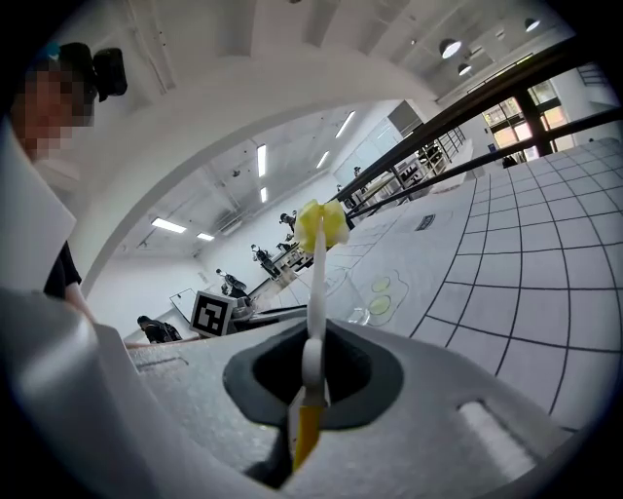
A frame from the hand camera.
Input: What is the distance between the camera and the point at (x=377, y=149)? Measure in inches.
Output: Looking through the camera, the point at (x=377, y=149) is about 166.0 in away.
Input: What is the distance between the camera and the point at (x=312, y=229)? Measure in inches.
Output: Looking through the camera, the point at (x=312, y=229) is about 5.8 in away.
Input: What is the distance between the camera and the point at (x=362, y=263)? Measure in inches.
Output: Looking through the camera, the point at (x=362, y=263) is about 17.8 in away.
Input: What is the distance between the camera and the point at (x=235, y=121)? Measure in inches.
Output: Looking through the camera, the point at (x=235, y=121) is about 45.4 in away.
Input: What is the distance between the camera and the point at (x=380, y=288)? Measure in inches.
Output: Looking through the camera, the point at (x=380, y=288) is about 11.6 in away.
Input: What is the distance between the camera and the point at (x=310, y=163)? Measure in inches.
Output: Looking through the camera, the point at (x=310, y=163) is about 193.4 in away.
